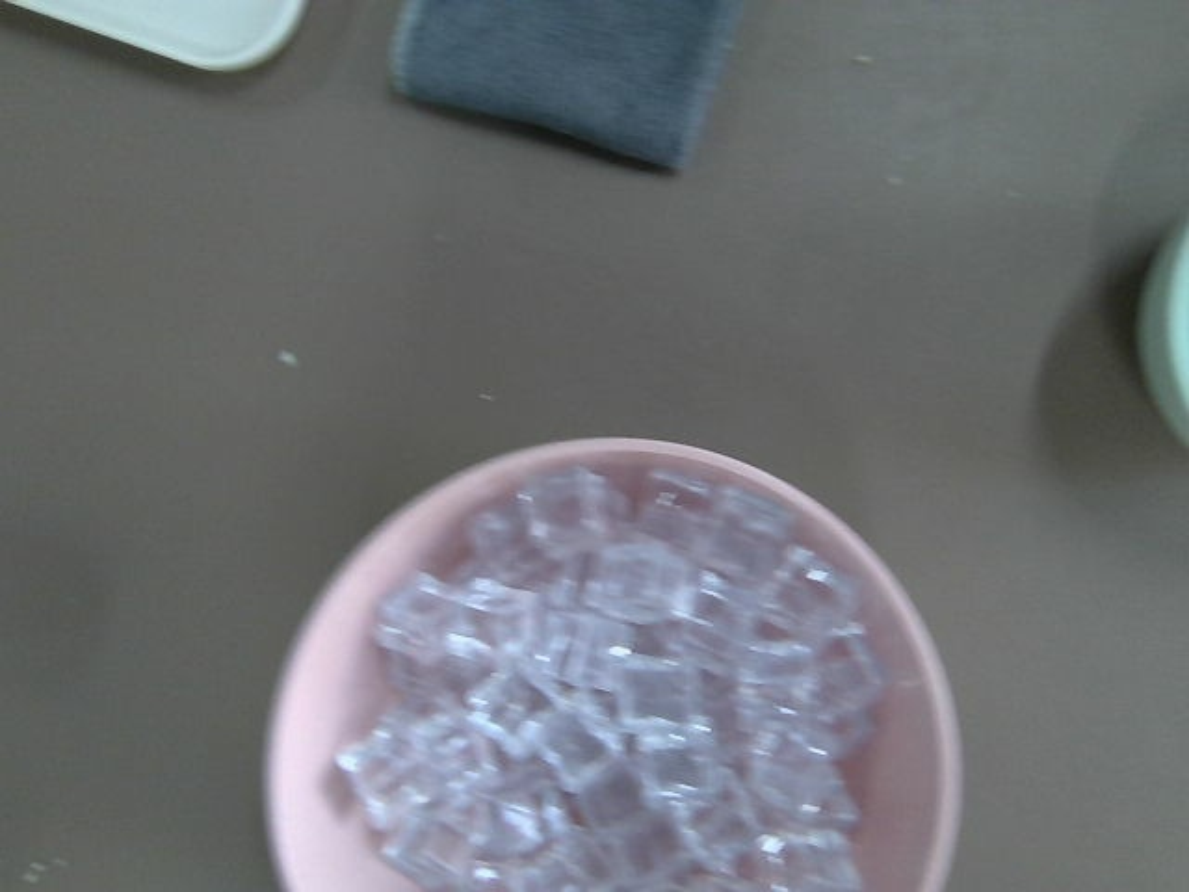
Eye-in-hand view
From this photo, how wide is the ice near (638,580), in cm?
approximately 3.0 centimetres
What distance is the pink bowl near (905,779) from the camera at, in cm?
approximately 26.1 centimetres
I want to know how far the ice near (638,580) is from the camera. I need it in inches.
approximately 10.7 inches
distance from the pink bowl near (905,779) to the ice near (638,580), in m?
approximately 0.101 metres
